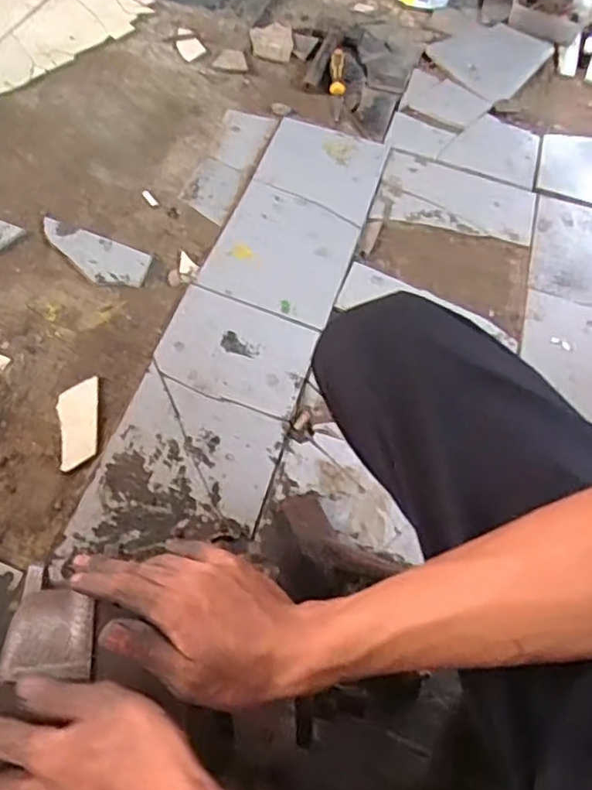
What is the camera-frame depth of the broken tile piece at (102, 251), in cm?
88.2
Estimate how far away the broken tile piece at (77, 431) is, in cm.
73.2
